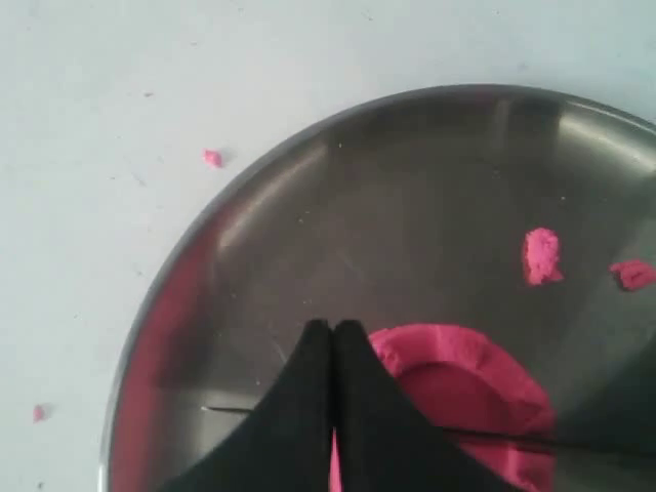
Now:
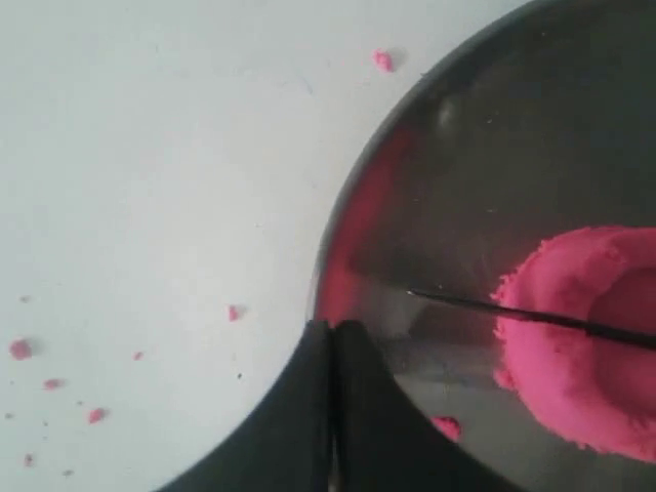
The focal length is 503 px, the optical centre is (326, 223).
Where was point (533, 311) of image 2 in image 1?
hidden
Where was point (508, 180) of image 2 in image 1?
[323, 264]
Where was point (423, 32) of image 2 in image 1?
[250, 134]
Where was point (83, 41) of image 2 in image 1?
out of view
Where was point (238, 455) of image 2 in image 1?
on the gripper
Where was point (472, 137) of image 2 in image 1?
[289, 225]
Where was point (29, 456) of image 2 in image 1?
out of view
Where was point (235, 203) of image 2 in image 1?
[52, 292]
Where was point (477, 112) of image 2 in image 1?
[293, 202]
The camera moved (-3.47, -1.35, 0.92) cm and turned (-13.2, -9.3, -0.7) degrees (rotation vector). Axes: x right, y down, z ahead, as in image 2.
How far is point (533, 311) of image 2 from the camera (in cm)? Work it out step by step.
Same point in image 1: hidden, so can't triangulate
Depth ≈ 16.8 cm
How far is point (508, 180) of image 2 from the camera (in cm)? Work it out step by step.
Same point in image 1: (323, 264)
Lens distortion: small
Without the rotation = (323, 264) rotated by (13.2, 9.3, 0.7) degrees = (406, 147)
Shift in x = 406 − 508 = -102 px
Pixels from centre = 406 − 326 = 80 px
Depth = (focal length × move right − pixels from centre × move ahead) / shift = (503 × (-3.47) − 80 × 0.92) / (-102) = (-1745.41 − 73.6) / (-102) = -1819.01 / (-102) = 17.8 cm
